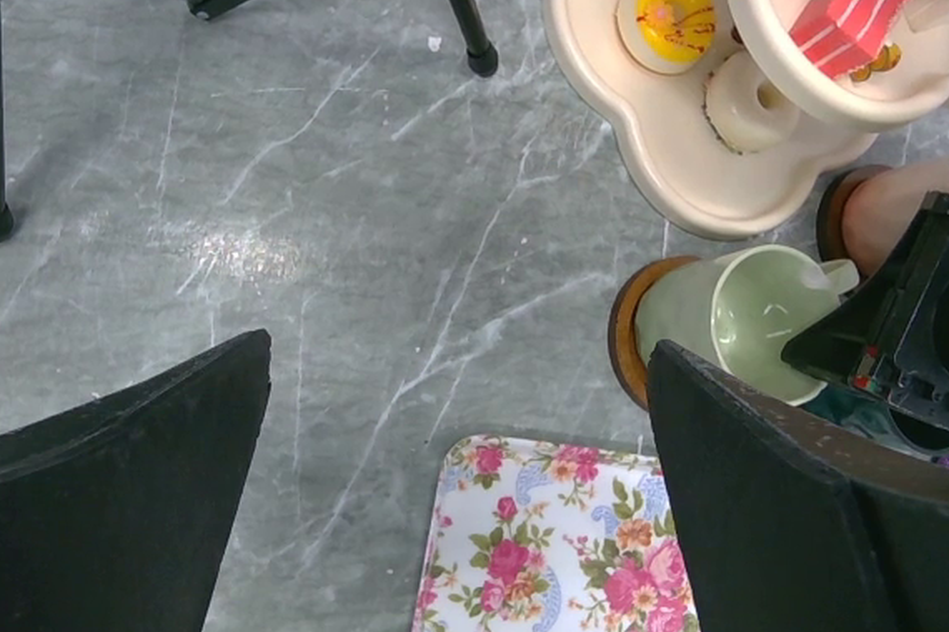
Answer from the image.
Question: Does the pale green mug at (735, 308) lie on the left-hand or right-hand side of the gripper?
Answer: Right

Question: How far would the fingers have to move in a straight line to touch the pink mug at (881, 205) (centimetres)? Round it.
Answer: ~42 cm

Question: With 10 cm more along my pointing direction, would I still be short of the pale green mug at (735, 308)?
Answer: Yes

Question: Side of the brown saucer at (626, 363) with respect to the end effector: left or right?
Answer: Right

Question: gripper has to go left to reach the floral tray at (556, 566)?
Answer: No

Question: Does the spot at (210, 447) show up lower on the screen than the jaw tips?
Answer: Yes

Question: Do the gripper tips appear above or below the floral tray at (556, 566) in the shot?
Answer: Above

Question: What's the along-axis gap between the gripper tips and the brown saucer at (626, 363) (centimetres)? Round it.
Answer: ~14 cm

